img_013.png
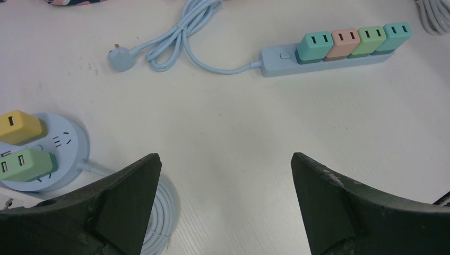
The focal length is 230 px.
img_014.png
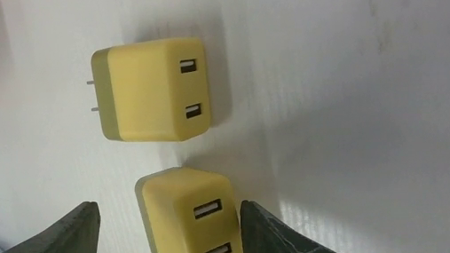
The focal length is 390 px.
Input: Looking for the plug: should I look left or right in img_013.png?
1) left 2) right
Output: 1
